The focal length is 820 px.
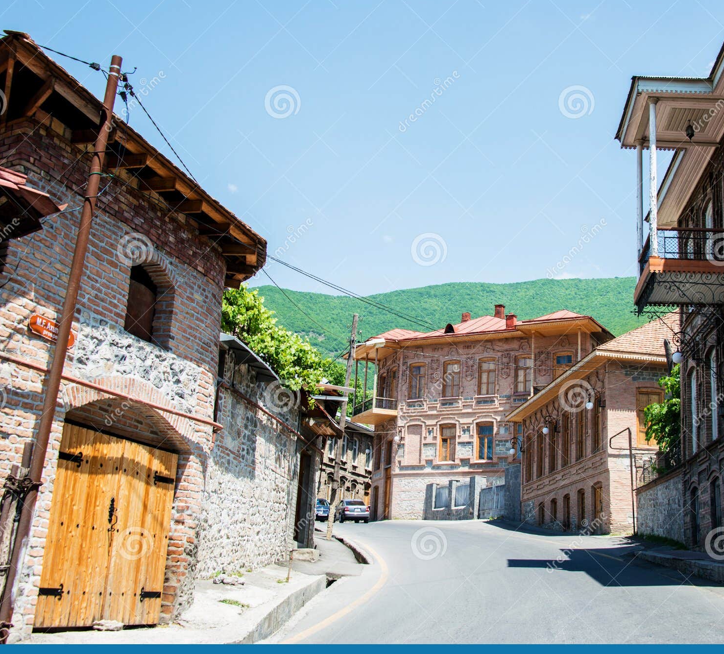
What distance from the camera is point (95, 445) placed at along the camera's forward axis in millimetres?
8999

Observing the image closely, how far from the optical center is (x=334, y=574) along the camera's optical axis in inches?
667

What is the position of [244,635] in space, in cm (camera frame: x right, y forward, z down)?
(-126, 875, 331)

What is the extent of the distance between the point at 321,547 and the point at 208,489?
10.7m

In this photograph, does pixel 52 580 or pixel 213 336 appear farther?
pixel 213 336

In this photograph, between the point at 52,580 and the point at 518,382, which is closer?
the point at 52,580

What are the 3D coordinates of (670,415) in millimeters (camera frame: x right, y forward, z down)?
(9395, 25014, 2703)

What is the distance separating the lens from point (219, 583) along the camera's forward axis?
12699mm

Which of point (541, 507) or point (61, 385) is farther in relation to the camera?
point (541, 507)

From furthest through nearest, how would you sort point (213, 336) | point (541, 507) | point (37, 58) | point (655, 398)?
point (541, 507) → point (655, 398) → point (213, 336) → point (37, 58)

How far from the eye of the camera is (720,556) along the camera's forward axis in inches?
662

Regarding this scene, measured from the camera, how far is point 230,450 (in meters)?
14.0

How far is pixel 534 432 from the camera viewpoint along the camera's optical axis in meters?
40.0

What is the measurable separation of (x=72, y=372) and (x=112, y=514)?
1.76 meters

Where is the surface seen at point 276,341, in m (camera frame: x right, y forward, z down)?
(-2.71, 25.98, 0.47)

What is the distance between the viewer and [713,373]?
19912mm

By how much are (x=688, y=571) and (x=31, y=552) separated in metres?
12.4

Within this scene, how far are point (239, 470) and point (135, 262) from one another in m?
5.82

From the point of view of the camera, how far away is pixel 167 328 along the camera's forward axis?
10.2 m

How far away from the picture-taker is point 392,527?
35527mm

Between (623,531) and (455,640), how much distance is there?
830 inches

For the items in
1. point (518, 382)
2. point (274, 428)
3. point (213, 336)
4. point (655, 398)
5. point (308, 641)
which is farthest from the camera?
point (518, 382)

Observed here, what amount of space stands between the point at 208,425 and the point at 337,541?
16172 millimetres
